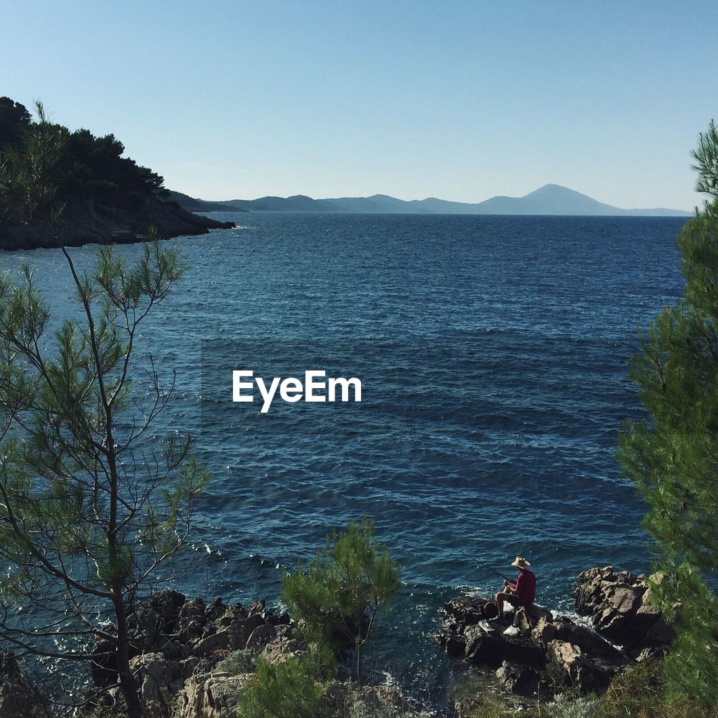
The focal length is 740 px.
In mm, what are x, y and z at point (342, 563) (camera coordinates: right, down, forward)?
(-250, 3073, 10915)

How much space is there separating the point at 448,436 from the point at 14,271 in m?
40.7

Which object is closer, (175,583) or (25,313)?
(25,313)

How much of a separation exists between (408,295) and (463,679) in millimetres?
53078

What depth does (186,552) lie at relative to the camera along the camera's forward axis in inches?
793

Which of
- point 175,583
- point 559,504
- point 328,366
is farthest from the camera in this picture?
point 328,366

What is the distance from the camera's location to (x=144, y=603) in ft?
56.3

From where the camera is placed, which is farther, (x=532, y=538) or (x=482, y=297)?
(x=482, y=297)

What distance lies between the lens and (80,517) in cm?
717

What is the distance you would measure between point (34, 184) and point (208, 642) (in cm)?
1136

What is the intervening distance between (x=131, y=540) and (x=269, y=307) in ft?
139

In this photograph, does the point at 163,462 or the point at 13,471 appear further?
the point at 163,462

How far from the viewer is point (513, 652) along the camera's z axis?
1547 cm

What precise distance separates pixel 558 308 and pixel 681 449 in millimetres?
53539

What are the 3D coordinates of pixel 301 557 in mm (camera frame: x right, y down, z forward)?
(-1532, 5320, 19443)

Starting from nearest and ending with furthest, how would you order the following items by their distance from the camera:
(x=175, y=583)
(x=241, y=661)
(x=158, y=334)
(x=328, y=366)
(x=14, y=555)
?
(x=14, y=555) → (x=241, y=661) → (x=175, y=583) → (x=328, y=366) → (x=158, y=334)

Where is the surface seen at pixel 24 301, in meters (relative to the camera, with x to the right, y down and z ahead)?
(-3.34, -0.57, 7.24)

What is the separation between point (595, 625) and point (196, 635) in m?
9.10

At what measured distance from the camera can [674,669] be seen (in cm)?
893

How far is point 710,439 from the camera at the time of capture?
7.50 m

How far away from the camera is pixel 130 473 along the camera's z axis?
21721 mm

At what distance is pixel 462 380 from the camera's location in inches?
1467

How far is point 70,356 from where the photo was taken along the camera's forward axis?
7.43 meters
